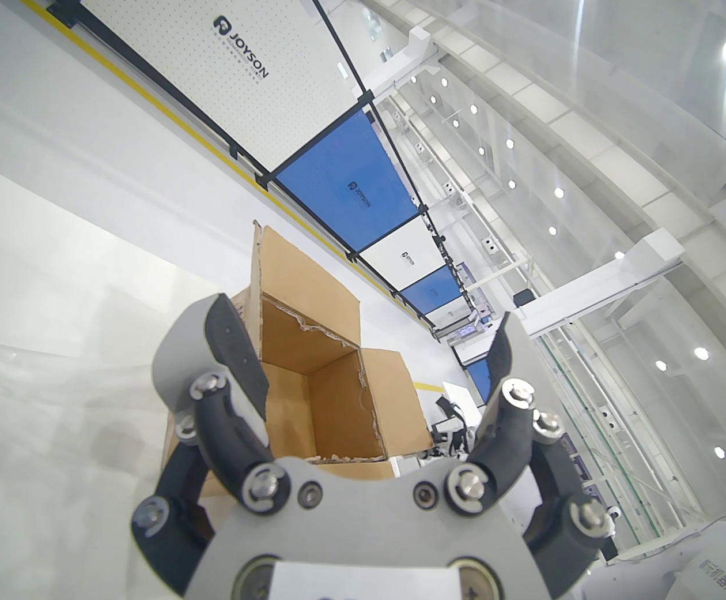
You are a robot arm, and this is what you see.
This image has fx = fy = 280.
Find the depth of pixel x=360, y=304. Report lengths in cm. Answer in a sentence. Looking through the camera, pixel x=360, y=304 is about 309.1 cm away.
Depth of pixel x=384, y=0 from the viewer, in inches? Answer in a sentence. Pixel x=384, y=0 is at a depth of 228.0 in.
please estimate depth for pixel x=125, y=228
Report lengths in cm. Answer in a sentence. The z-distance from the camera to pixel x=125, y=228 is 110.8 cm.
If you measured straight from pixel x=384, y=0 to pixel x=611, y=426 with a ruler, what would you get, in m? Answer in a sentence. The real-world distance between pixel x=384, y=0 and pixel x=611, y=426 is approximately 10.751 m.
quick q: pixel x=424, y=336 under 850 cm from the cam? Yep
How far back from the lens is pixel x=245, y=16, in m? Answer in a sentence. The z-distance from the camera to pixel x=245, y=16 is 1.513 m.
